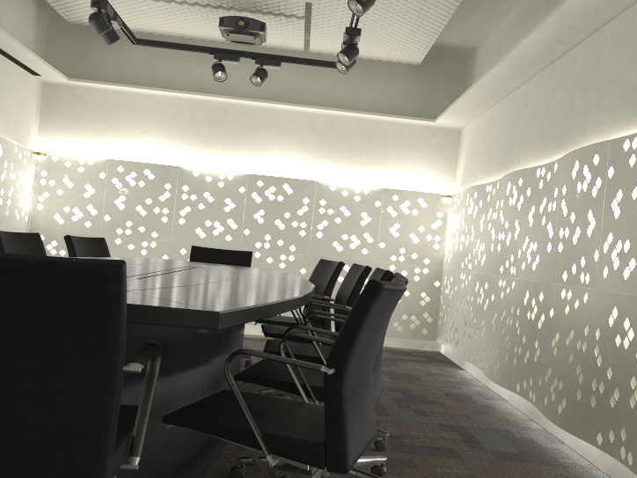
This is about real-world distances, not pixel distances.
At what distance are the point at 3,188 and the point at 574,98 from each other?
4316 millimetres

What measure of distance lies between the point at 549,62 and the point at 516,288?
132cm

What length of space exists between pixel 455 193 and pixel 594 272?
3.70 m

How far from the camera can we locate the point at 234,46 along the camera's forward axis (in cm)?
699

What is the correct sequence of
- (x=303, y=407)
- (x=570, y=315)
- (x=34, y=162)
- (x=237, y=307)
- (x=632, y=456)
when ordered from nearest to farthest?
(x=237, y=307), (x=303, y=407), (x=632, y=456), (x=570, y=315), (x=34, y=162)

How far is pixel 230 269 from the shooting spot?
4.25 m

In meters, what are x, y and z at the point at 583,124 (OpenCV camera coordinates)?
(1.33, -0.58, 3.85)

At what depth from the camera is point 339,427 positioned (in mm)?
1773

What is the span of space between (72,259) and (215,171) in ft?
17.8

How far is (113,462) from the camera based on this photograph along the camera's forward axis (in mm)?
1566

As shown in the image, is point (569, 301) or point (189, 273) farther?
point (569, 301)

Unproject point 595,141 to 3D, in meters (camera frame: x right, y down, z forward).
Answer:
(1.33, -0.47, 3.67)

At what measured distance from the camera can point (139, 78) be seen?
6.97 metres

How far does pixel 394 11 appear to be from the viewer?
533 cm

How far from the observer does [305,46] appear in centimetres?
701

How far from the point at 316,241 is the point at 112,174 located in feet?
6.03

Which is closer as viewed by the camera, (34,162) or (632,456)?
(632,456)

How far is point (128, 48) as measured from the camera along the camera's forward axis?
6.96m

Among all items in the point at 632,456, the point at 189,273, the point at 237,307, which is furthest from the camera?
the point at 189,273

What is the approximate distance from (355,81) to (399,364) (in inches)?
104

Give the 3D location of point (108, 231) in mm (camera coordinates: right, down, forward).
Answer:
(-1793, -60, 6811)

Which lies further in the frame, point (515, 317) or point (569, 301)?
point (515, 317)

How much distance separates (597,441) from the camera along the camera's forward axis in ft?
10.4
